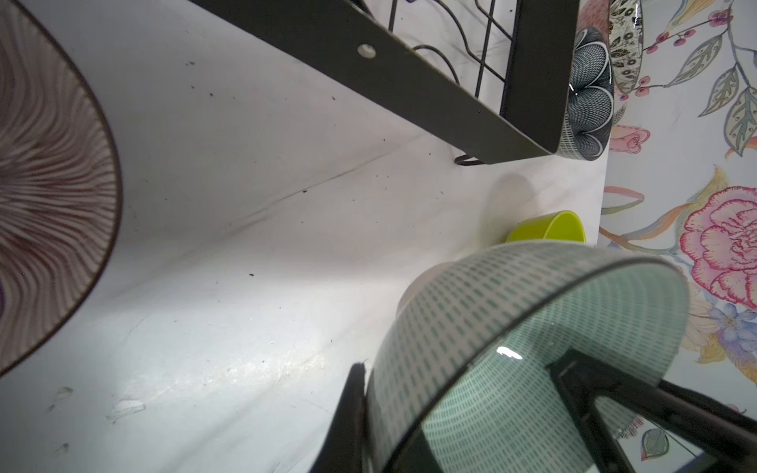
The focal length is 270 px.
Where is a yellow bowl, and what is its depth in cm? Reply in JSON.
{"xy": [545, 229], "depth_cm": 24.0}
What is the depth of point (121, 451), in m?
0.13
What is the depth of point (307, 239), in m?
0.17
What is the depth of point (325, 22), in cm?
10.8
